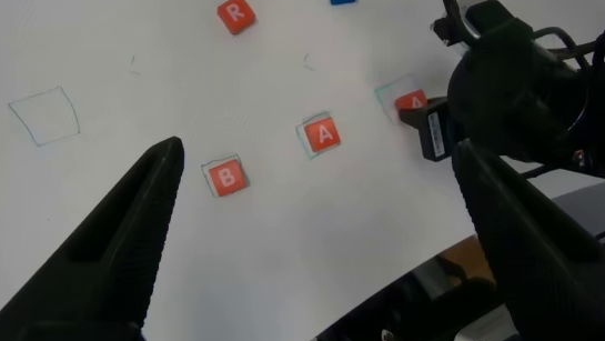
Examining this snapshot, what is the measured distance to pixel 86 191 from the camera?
34.2 cm

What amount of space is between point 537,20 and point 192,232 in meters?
0.52

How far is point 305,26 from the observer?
16.03 inches

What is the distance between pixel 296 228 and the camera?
0.39m

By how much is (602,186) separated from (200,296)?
0.55 m

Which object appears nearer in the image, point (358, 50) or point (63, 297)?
point (63, 297)

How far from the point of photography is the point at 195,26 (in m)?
0.38

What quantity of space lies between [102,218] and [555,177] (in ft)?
1.79

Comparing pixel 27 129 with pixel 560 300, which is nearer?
pixel 560 300

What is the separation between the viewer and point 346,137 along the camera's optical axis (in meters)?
0.41

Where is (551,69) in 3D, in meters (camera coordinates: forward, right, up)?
(0.227, 0.155, 0.063)

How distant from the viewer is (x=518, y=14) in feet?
1.58

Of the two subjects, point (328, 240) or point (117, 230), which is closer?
point (117, 230)

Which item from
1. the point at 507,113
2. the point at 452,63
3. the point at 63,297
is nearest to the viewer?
the point at 63,297

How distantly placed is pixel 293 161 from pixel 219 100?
4.08 inches

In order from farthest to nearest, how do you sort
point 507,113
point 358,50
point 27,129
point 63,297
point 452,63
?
1. point 452,63
2. point 358,50
3. point 27,129
4. point 507,113
5. point 63,297

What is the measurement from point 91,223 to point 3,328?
2.8 cm

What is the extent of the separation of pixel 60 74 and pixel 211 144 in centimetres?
16.3

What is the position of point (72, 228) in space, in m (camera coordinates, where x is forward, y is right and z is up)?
(0.337, -0.223, -0.056)

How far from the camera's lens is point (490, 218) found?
4.07 inches

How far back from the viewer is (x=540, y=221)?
9.0 centimetres

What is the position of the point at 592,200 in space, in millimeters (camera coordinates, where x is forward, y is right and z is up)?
(517, 406, -42)

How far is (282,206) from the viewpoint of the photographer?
0.39 m
